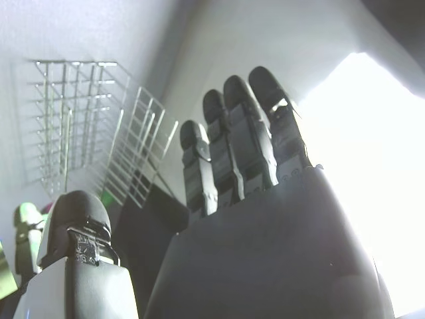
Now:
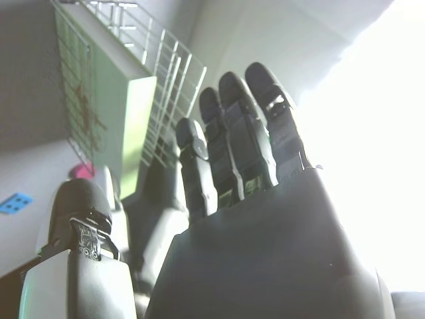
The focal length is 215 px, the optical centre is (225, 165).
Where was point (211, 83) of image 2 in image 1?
hidden
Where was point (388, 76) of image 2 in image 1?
[337, 129]
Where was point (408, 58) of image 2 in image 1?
[352, 116]
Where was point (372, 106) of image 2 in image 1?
[326, 153]
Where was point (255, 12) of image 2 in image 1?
[224, 70]
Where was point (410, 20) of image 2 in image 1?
[351, 85]
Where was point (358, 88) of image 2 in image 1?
[314, 138]
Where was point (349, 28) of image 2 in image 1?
[303, 89]
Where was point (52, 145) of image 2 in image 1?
[24, 187]
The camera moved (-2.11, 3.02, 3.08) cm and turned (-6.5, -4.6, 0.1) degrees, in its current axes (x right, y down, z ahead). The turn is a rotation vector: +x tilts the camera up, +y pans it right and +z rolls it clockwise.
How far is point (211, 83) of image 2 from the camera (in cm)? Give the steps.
Same point in image 1: hidden, so can't triangulate
Estimated depth ≈ 46.4 cm
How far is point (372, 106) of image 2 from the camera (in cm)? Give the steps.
Same point in image 1: (326, 153)
Lens distortion: small
With the camera's turn undone = (326, 153) rotated by (6.5, 4.6, -0.1) degrees = (349, 127)
Shift in x = 349 − 372 = -23 px
Pixels from centre = 349 − 225 = 124 px
Depth = (focal length × move right − pixels from centre × move ahead) ÷ shift = (215 × (-2.11) − 124 × 3.08) ÷ (-23) = (-453.65 − 381.92) ÷ (-23) = -835.57 ÷ (-23) = 36.3 cm
